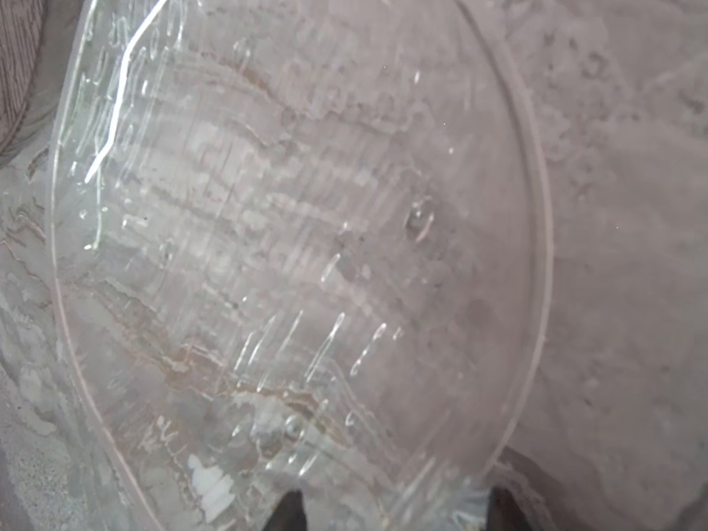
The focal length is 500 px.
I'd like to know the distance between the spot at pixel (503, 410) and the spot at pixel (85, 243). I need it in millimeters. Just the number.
165

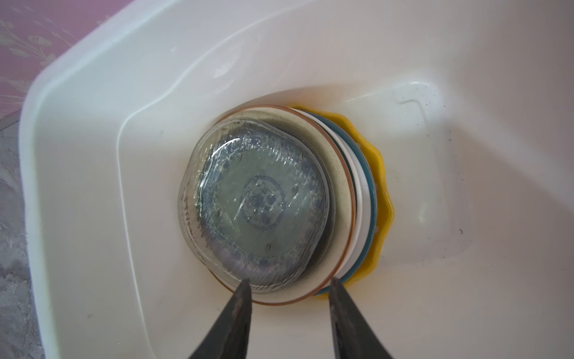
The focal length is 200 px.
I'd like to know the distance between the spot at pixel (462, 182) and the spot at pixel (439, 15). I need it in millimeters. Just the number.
152

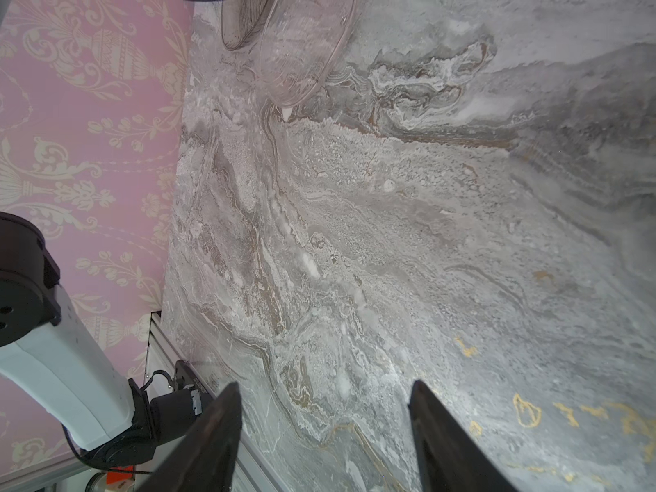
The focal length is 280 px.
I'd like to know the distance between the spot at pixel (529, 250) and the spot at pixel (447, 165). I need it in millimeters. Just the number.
75

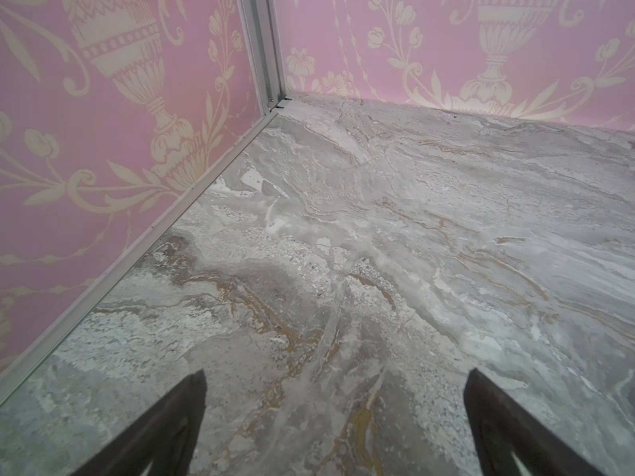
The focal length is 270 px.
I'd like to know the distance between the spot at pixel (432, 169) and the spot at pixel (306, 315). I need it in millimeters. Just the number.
192

